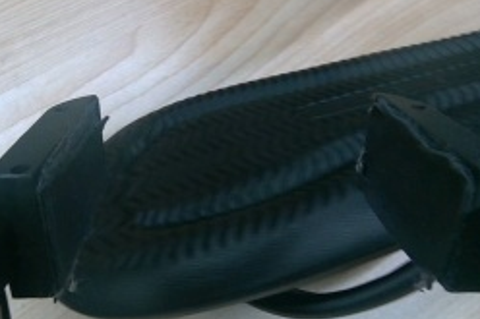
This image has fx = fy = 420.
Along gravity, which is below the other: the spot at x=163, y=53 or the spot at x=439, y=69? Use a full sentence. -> The one that's lower is the spot at x=163, y=53.
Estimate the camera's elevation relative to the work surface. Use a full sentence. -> The lens's height over the work surface is 20.6 centimetres.
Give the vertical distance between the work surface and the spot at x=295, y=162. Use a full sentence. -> Measured up from the work surface, the spot at x=295, y=162 is at 4.1 centimetres.
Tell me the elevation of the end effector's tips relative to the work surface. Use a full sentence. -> The fingertips are 10.7 centimetres off the work surface.
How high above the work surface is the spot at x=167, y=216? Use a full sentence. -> Relative to the work surface, the height of the spot at x=167, y=216 is 4.3 centimetres.
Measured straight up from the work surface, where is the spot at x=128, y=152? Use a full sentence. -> Relative to the work surface, the height of the spot at x=128, y=152 is 2.4 centimetres.
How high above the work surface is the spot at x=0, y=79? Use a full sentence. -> Relative to the work surface, the height of the spot at x=0, y=79 is 0.0 centimetres.
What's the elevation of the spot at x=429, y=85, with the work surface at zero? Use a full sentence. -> Measured up from the work surface, the spot at x=429, y=85 is at 2.6 centimetres.
